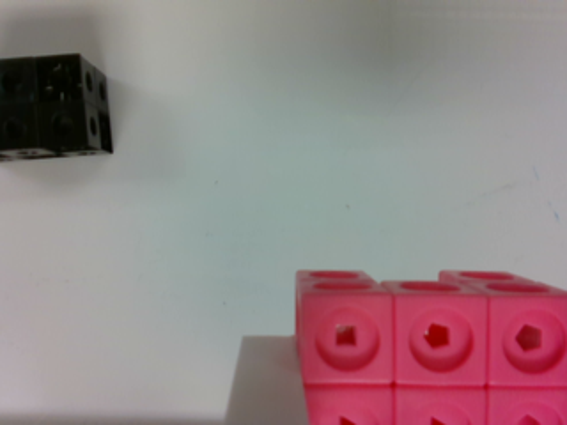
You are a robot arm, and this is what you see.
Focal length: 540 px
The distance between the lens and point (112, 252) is 10.5 in.
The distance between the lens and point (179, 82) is 10.4 in.
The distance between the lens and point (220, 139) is 10.5 in.
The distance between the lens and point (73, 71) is 9.0 in.
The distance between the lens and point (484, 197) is 10.8 in.
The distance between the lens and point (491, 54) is 10.7 in.
